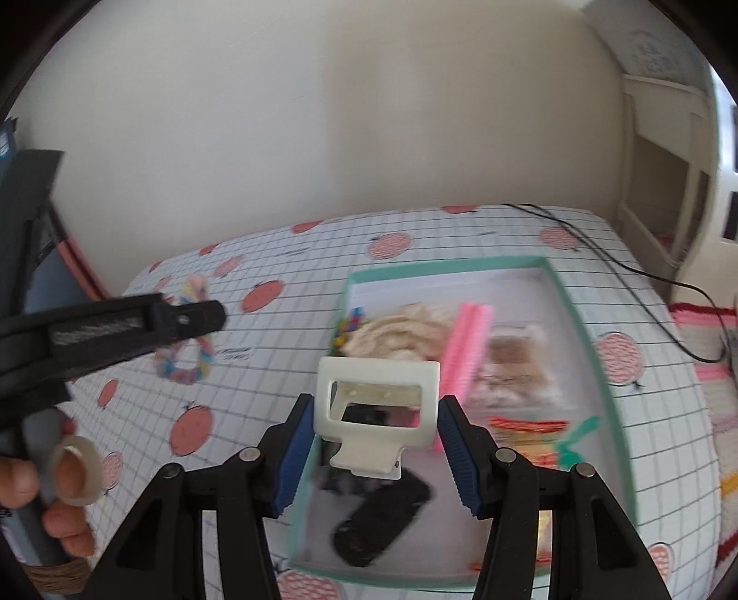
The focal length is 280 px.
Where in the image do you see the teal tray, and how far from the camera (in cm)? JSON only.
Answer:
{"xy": [567, 311], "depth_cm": 22.5}

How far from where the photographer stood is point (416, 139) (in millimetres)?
412

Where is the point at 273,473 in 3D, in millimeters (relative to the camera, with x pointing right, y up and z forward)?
(-28, -41, 67)

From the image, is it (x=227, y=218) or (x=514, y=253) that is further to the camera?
(x=227, y=218)

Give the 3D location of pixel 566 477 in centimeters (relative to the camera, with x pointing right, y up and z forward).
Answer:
(5.8, -4.6, 6.2)

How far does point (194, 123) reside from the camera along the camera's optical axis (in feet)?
1.369

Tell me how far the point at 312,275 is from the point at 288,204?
0.269 metres

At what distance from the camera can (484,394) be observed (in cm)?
18.4

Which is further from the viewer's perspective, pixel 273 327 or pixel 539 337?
pixel 273 327

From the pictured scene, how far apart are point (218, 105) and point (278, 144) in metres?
0.181

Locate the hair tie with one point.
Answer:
(181, 374)

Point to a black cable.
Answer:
(621, 268)

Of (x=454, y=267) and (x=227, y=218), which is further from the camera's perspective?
(x=227, y=218)

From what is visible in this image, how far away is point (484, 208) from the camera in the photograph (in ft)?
1.357

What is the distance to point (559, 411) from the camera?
0.179m

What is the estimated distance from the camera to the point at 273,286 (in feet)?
1.275

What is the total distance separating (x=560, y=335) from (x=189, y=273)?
674mm

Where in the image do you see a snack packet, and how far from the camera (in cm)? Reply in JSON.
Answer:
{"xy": [531, 429], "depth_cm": 14.4}

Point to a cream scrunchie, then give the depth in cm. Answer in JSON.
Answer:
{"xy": [397, 335], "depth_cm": 21.8}

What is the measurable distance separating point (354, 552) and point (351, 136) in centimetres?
56.0

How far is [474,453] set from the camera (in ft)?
0.246

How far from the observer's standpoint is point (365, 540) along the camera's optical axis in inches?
5.26
